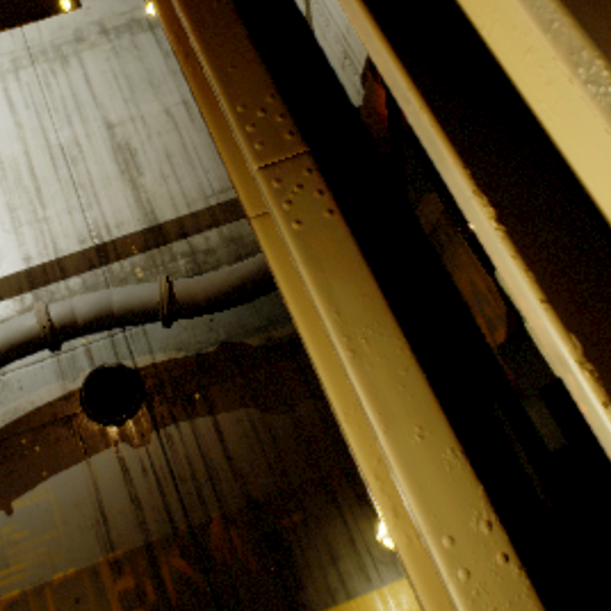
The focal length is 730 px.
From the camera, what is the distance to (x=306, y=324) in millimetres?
3150

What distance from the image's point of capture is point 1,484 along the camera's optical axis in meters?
8.96

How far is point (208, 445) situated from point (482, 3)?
8524mm

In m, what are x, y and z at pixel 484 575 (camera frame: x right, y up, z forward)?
(0.53, -0.83, 2.48)

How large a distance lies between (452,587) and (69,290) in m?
8.44

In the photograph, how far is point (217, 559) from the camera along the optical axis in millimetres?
9019

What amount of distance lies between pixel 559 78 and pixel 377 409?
151cm

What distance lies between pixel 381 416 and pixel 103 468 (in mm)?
7366

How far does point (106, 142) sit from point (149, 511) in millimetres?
5466

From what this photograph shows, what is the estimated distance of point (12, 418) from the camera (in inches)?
364

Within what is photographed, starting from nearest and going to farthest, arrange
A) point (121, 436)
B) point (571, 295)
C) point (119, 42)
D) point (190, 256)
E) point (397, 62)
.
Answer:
point (571, 295) < point (397, 62) < point (121, 436) < point (190, 256) < point (119, 42)

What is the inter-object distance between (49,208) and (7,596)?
521cm

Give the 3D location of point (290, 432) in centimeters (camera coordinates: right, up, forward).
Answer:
(-27, -159, 964)

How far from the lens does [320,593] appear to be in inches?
356

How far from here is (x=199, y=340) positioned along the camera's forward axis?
390 inches

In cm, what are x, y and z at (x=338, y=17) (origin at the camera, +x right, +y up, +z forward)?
(35, 344, 857)

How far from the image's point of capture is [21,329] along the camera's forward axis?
8.42 meters

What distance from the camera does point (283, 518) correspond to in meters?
9.28

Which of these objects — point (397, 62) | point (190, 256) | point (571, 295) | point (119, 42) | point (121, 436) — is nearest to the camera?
point (571, 295)

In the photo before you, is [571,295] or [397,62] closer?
[571,295]

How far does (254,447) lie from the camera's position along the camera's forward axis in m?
9.52

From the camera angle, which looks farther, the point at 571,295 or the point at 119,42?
the point at 119,42
